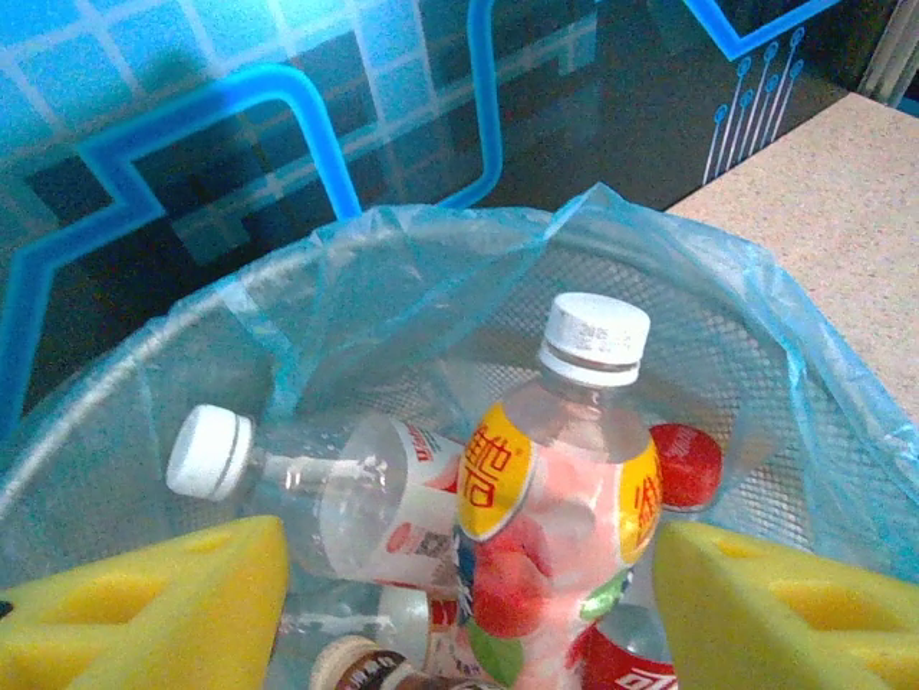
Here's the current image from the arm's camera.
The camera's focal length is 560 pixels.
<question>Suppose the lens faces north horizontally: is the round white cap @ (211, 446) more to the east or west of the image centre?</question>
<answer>west</answer>
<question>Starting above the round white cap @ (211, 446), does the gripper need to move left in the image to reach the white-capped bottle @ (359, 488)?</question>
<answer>no</answer>
